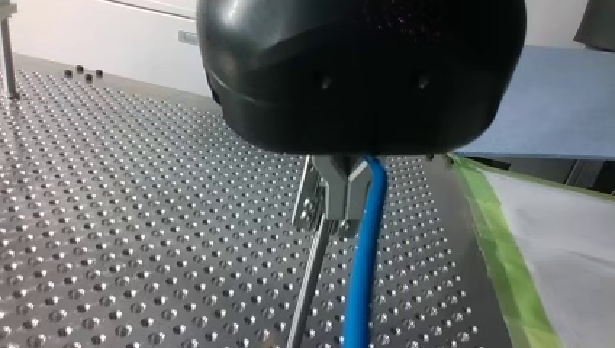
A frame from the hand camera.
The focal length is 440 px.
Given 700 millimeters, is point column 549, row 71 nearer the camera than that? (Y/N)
N.
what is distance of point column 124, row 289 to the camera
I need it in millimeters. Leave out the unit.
292
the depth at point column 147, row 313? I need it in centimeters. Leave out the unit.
27.7
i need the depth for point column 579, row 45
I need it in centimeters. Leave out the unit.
119.3
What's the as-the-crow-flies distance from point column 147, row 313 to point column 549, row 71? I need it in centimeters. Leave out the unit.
90.1
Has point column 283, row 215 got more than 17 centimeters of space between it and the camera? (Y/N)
Y.
